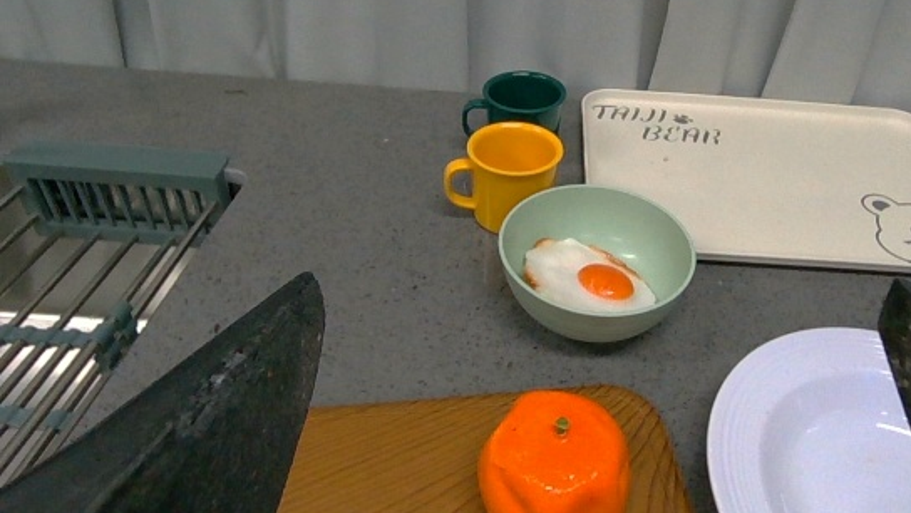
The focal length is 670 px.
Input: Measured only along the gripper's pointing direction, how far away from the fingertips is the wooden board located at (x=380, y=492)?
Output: 13.9 cm
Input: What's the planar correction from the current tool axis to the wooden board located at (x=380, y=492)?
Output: left by 9.0 cm / down by 24.9 cm
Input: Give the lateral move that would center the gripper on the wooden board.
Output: left by 9.0 cm
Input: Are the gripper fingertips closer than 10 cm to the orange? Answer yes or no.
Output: no
